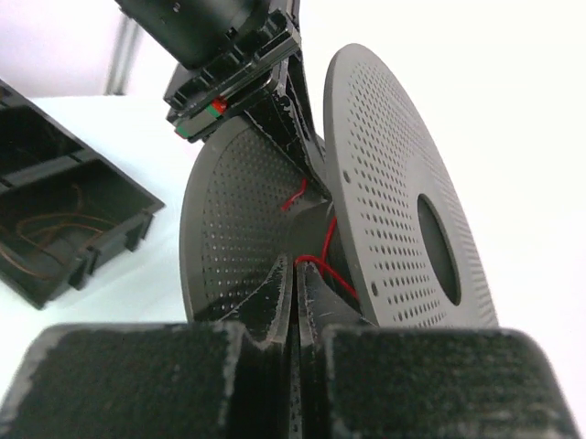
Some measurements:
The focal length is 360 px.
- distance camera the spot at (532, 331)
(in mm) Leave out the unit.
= 513
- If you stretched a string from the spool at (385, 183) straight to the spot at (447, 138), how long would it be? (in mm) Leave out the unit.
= 408
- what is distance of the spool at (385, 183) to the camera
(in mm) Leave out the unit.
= 134
